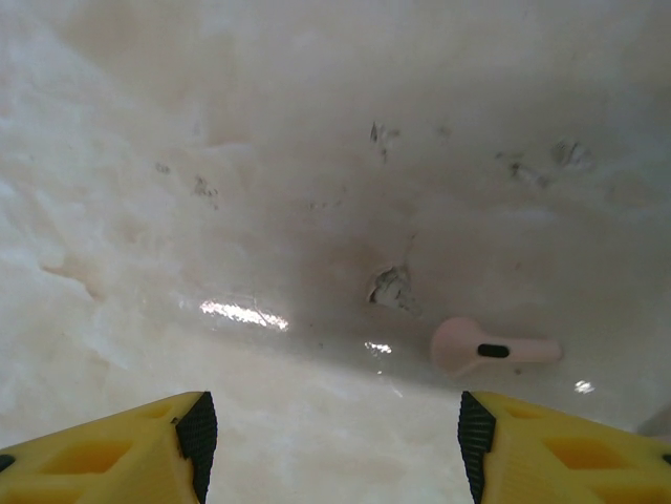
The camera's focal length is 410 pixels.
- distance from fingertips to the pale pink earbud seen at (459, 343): 4 cm
